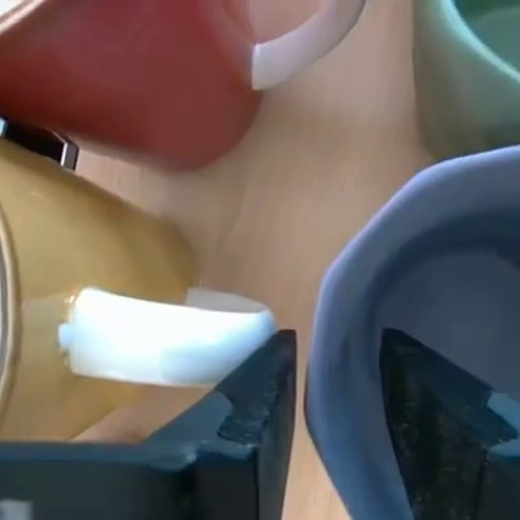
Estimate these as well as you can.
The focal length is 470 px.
Suppose the planner flips the frame vertically. Which side, left or right, holds the white handle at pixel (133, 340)?
left
Stitching this image onto the right end of a panorama, would the terracotta-sided mug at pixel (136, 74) sit nearer the stitch line than the far edge?
yes
If the wrist turned the camera toward the terracotta-sided mug, would it be turning left or right?
left
If a loop walks image rows from top to bottom, which of the white handle or the terracotta-sided mug does it hit first?
the terracotta-sided mug
If the robot grabbed at the view's centre and missed the white handle, which way should the next attempt move, left or right?
left
